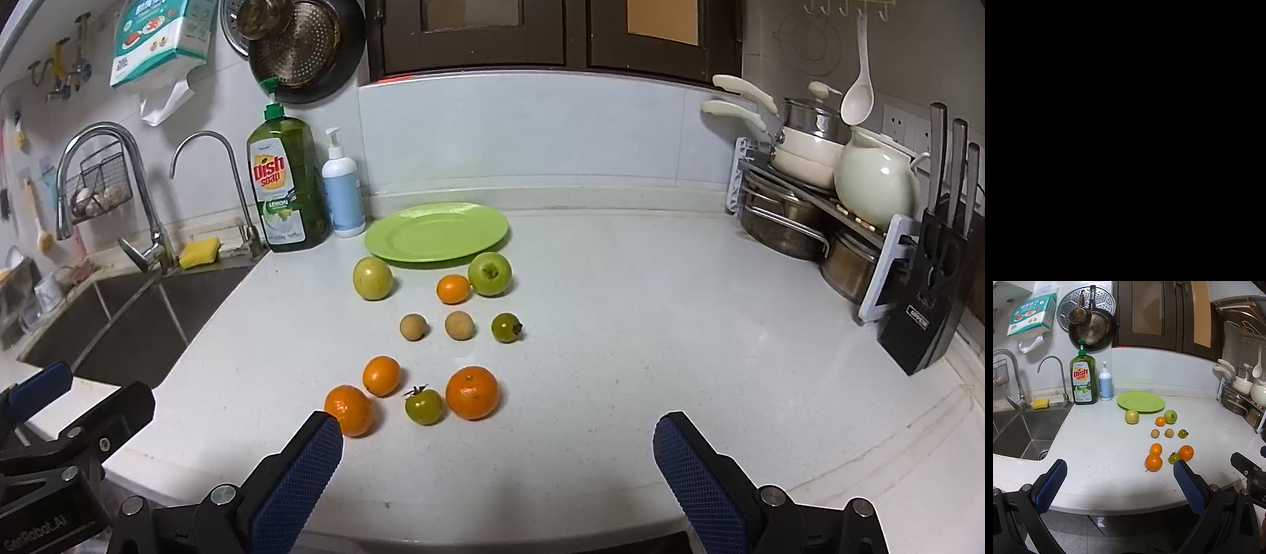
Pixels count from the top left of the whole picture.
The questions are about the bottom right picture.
Input: Depth estimate for the dried stem at (1173, 453), please.
Output: Around 11.8 inches.
Input: Depth estimate for the point at (1054, 350), please.
Output: Around 20.5 inches.
Input: Depth estimate for the green dish soap bottle at (1083, 379), please.
Output: Around 20.0 inches.
Input: Depth estimate for the point at (1092, 394), please.
Output: Around 22.0 inches.
Input: Depth estimate for the point at (1152, 400), please.
Output: Around 24.5 inches.
Input: Depth estimate for the point at (1088, 356), please.
Output: Around 19.4 inches.
